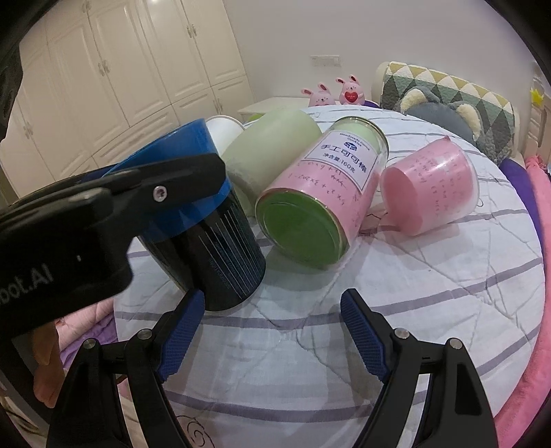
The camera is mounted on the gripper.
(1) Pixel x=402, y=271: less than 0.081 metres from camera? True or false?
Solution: false
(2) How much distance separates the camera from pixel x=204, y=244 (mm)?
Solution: The depth is 100 millimetres.
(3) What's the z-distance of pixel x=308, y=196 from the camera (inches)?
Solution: Somewhere near 4.2 inches.
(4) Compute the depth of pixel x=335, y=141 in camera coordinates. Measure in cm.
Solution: 13.7 centimetres, roughly.
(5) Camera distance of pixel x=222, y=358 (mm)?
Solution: I'd estimate 114 millimetres.
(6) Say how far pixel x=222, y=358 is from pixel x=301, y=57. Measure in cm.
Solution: My estimate is 170.8 centimetres.
